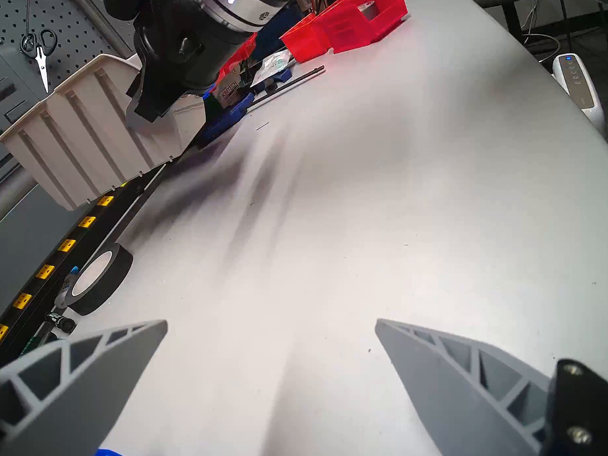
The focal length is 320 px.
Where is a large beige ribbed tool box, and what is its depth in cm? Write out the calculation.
Position in the image: (73, 141)
Endpoints: (65, 80), (143, 173)
Size in the image = sqrt((143 - 65)^2 + (173 - 80)^2) = 121 px
Physical size ≈ 12.6 cm
Depth = focal length * physical size / size in the image = 320 * 12.6 / 121 = 33.3 cm
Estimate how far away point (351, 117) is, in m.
0.36
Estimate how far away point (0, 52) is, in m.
0.43
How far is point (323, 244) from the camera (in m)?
0.24
